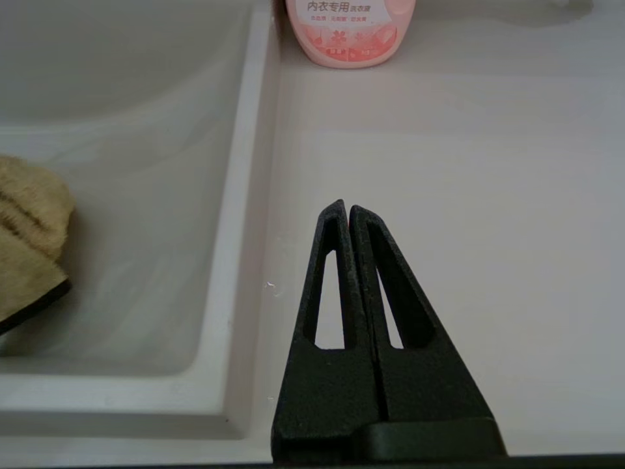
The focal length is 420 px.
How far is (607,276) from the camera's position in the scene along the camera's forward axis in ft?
0.915

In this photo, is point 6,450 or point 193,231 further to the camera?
point 193,231

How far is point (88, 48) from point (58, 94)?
0.062m

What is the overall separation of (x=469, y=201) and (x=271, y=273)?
0.512 ft

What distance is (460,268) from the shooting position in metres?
0.284

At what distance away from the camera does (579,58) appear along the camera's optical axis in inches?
15.36

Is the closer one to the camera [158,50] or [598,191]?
[598,191]

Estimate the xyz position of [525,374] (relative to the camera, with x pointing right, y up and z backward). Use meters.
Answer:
(0.128, -0.085, -0.248)

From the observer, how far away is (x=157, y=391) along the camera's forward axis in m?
0.197

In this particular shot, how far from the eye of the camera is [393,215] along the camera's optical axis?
0.305 metres

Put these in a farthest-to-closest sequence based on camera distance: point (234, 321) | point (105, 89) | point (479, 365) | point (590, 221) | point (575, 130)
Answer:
1. point (105, 89)
2. point (575, 130)
3. point (590, 221)
4. point (479, 365)
5. point (234, 321)

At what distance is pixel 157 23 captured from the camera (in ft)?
1.202

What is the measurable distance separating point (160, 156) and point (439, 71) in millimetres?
267

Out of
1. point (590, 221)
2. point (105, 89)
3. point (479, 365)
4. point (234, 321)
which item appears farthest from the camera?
point (105, 89)

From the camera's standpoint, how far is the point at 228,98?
33.8cm

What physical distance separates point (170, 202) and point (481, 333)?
0.255 m

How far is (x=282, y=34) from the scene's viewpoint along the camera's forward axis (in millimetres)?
388

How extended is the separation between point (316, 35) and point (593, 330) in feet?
1.006

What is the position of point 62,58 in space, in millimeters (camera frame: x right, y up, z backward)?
(-233, 163, -389)

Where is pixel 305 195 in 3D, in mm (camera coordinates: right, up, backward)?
(-6, 29, -316)

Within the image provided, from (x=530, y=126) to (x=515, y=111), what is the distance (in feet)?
0.064

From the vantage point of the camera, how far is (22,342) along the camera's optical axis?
310 millimetres

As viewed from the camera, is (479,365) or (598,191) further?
(598,191)
